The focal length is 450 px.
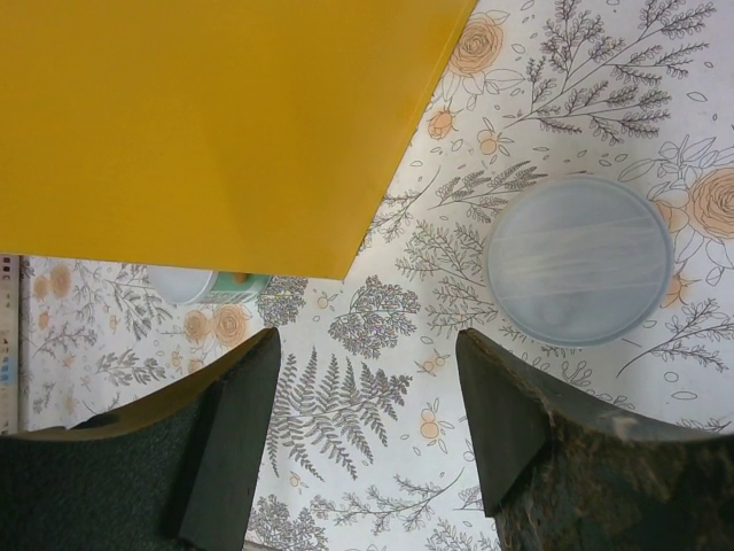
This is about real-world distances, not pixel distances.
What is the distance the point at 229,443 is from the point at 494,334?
220 millimetres

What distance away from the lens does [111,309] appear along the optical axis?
1.517 feet

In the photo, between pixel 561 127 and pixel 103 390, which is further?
pixel 103 390

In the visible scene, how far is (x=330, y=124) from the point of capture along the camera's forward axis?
0.787 ft

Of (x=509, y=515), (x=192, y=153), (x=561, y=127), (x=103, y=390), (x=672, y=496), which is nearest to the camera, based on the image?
(x=672, y=496)

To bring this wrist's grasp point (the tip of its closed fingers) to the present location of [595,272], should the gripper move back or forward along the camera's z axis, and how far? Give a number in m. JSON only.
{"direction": "forward", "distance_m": 0.037}

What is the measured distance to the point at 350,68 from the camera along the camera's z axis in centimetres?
23.1

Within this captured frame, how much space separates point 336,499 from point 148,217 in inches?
9.98

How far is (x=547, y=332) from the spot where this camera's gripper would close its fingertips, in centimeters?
9.0

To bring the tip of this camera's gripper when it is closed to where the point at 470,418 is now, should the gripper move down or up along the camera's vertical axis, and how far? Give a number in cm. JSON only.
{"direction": "down", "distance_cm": 2.3}

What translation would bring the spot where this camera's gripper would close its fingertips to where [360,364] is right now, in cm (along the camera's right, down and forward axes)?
(-0.7, 4.3, 18.0)

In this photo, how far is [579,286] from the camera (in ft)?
0.619

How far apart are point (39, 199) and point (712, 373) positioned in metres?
0.312

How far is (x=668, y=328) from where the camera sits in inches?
9.67

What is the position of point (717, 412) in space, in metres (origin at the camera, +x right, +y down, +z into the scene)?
(0.183, 0.070, 0.234)

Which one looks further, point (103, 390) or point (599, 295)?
point (103, 390)

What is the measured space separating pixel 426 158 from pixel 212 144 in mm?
167

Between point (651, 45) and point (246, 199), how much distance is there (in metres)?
0.244

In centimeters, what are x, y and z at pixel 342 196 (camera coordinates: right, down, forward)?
(-1.8, -5.3, 28.2)

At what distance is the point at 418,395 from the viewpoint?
30.9cm

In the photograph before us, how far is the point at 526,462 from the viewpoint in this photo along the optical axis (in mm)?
85

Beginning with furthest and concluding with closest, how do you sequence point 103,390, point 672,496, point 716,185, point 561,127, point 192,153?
point 103,390
point 561,127
point 716,185
point 192,153
point 672,496

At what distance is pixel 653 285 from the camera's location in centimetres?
17.7

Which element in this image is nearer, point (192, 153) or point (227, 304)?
point (192, 153)

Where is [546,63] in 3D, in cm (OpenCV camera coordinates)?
(11.0, -13.6, 28.0)

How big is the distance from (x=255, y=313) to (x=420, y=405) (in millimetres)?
159

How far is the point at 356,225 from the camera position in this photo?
0.313 metres
